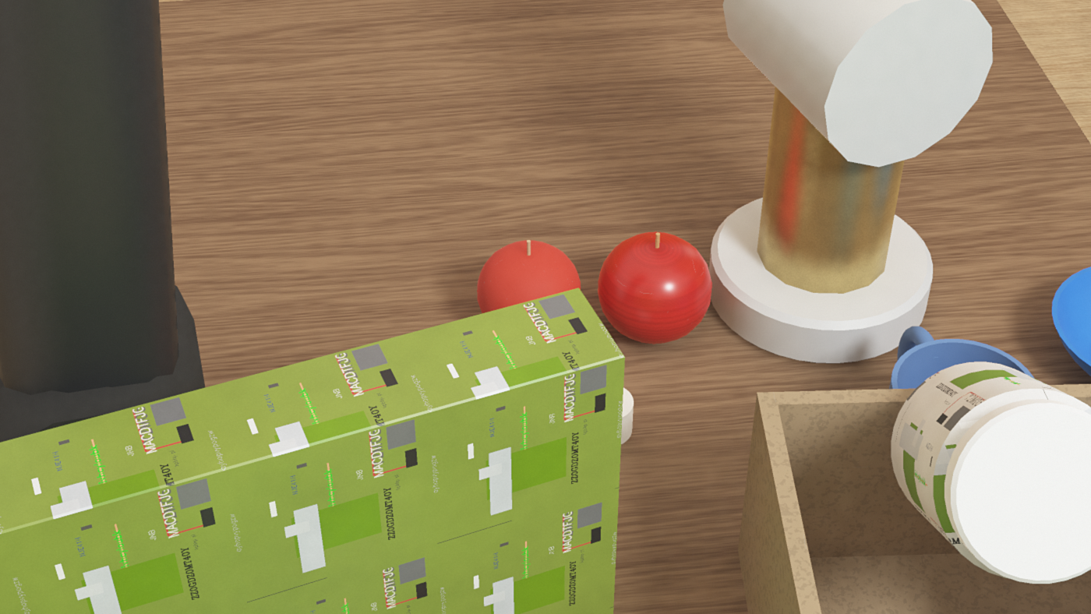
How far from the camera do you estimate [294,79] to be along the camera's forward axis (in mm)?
1235

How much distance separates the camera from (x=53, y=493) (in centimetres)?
63.7

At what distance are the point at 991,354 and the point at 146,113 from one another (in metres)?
0.483

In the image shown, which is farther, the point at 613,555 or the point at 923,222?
the point at 923,222

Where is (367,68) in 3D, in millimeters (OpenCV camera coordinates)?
(-138, -185, 1247)

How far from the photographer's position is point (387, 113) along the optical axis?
1.200 meters

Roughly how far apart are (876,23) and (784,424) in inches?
8.50

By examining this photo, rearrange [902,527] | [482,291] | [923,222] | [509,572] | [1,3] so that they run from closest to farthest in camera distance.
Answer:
[1,3] < [509,572] < [902,527] < [482,291] < [923,222]

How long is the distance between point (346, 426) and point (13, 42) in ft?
0.657

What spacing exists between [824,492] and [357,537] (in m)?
0.264

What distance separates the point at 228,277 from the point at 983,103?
0.578 meters

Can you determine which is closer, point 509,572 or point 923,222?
point 509,572

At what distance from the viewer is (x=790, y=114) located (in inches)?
36.42

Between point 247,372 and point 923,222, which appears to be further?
point 923,222

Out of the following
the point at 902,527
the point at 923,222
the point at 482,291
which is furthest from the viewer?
the point at 923,222

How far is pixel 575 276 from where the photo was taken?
0.987m

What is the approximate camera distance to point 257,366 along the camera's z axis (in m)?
0.990

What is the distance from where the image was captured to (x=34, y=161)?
2.123 feet

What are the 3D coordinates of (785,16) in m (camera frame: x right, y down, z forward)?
(0.132, -0.160, 0.883)

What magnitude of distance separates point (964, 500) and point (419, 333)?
24.6 centimetres

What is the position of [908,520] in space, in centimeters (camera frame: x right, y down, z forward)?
(19.3, 11.4, 85.4)

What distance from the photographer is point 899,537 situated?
86.2 centimetres

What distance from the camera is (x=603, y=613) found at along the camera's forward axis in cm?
81.2
